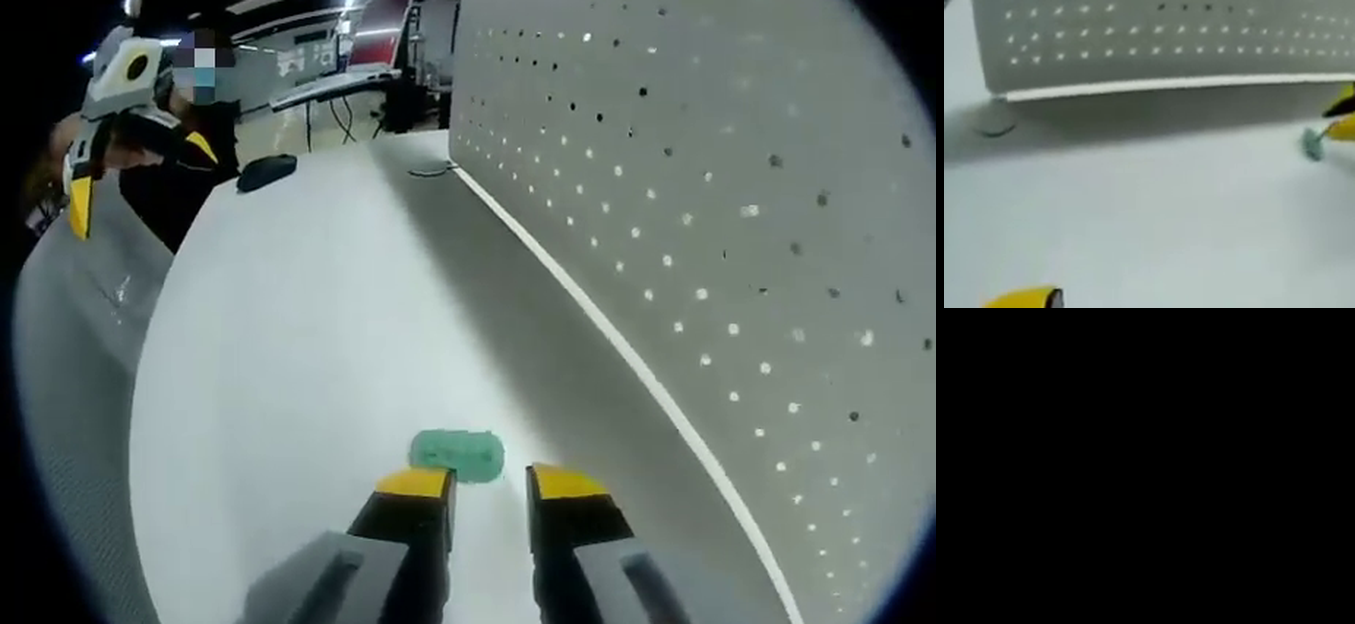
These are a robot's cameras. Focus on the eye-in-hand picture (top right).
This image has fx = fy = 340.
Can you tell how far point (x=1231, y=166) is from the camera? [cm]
31.4
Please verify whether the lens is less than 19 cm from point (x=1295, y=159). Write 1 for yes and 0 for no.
0
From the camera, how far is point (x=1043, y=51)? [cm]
32.9
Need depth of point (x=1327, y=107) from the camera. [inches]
15.5
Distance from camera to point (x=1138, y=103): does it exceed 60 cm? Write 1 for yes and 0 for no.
0
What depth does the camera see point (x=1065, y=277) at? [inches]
9.1
